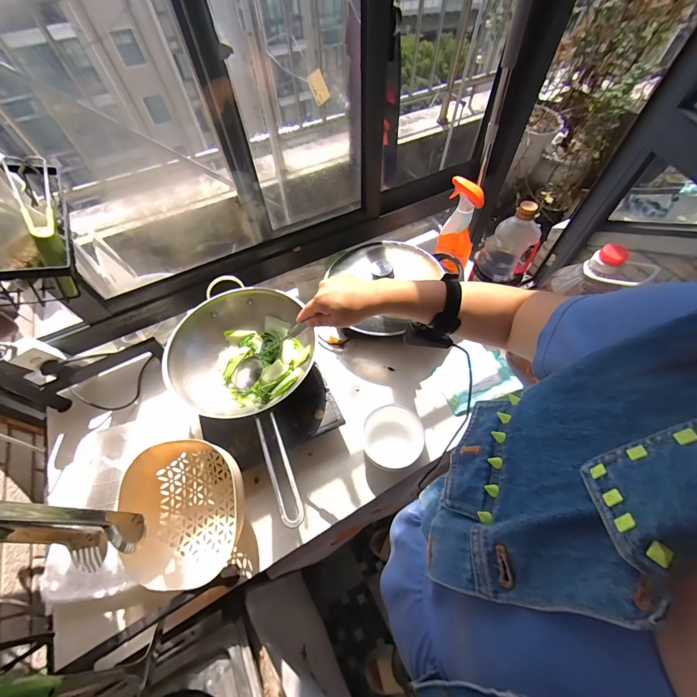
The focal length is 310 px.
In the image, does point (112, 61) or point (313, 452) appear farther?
point (112, 61)

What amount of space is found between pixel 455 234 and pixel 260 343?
56.5 cm

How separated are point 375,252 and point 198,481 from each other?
669mm

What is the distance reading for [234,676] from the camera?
50.1 centimetres

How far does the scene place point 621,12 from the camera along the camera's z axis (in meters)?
1.454

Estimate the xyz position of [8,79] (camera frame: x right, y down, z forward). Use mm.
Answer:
(-1323, -1046, 1206)

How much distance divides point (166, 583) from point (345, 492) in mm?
323

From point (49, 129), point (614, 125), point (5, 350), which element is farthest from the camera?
point (614, 125)

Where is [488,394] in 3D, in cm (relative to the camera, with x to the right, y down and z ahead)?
(32.3, 10.6, 71.7)

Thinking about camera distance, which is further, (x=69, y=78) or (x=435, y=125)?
(x=435, y=125)

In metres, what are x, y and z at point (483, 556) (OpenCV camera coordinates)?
(0.093, 0.143, 0.213)

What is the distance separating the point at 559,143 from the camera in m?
1.971

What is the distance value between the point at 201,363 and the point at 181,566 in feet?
1.233

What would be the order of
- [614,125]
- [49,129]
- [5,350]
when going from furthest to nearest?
[614,125], [49,129], [5,350]

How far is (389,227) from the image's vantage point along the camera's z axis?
90.3 centimetres

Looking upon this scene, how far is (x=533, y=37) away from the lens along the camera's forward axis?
0.624m

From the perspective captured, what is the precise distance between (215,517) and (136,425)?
28.3 cm

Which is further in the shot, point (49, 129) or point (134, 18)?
point (49, 129)

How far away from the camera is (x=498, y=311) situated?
407 mm

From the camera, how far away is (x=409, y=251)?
824 mm

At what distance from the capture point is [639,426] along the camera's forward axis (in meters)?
0.188

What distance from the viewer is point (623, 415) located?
0.638 ft

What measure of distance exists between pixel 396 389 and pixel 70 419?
0.790 m
